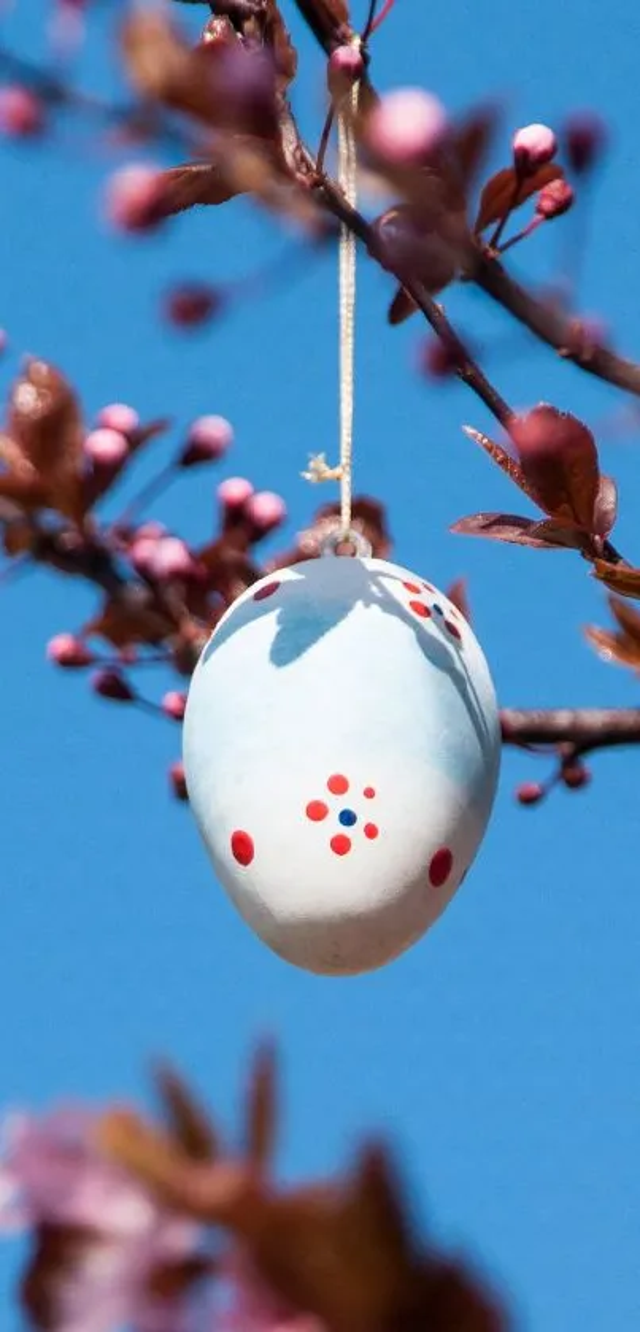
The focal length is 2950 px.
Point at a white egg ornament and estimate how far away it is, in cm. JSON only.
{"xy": [340, 759], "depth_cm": 40.9}
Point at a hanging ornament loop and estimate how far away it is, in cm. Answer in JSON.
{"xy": [345, 327], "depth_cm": 43.3}
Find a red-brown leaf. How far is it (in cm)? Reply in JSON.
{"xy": [512, 531], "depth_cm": 43.2}
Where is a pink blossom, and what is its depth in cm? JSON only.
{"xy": [407, 126], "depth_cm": 31.4}
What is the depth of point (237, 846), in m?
0.42
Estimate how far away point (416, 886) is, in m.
0.42
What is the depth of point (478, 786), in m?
0.42
